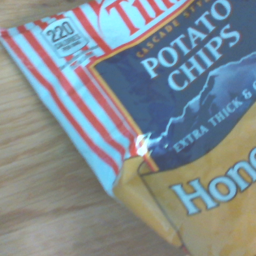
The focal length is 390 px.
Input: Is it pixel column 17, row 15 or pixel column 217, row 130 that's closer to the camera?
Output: Pixel column 217, row 130.
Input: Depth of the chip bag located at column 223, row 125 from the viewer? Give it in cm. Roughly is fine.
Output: Around 18 cm.
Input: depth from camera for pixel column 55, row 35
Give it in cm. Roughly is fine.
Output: Around 20 cm.
